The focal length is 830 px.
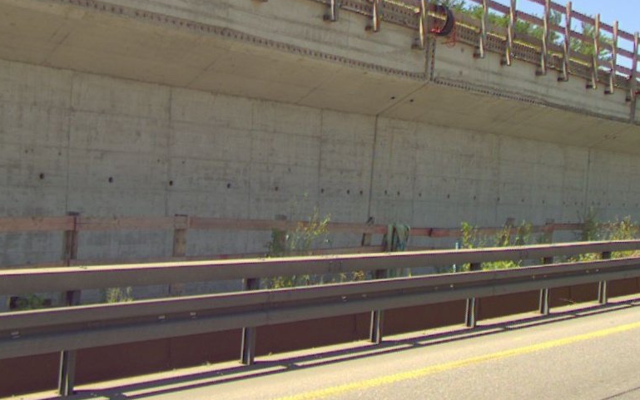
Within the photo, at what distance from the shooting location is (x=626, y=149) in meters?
25.5

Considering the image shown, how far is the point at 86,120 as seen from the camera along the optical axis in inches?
422

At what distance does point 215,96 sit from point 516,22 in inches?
293

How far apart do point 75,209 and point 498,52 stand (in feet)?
32.3

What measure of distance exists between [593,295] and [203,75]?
7707 mm

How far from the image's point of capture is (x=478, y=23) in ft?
54.3

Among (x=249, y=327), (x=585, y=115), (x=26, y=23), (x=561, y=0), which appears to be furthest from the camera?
(x=585, y=115)

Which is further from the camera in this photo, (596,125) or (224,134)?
(596,125)

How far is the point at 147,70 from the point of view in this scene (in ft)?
37.1

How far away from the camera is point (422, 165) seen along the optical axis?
17124 mm

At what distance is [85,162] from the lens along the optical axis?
1074 cm

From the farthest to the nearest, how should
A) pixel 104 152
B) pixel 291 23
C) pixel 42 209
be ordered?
pixel 291 23 > pixel 104 152 > pixel 42 209

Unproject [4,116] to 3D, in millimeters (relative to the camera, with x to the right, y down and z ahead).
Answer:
(-3896, -994, 9765)

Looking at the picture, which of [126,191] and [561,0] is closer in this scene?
[126,191]

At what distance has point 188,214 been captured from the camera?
1022 cm

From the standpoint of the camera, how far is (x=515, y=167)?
20.1 meters

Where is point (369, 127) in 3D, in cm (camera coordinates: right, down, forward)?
(85, -129, 1565)

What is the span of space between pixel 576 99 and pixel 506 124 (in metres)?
2.03

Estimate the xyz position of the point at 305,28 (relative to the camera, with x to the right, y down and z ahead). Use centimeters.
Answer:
(-25, -248, 1255)

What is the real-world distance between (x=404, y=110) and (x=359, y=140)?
131 centimetres

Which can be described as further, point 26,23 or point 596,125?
point 596,125

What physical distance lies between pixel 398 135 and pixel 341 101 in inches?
82.8

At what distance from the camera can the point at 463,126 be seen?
18.3 metres
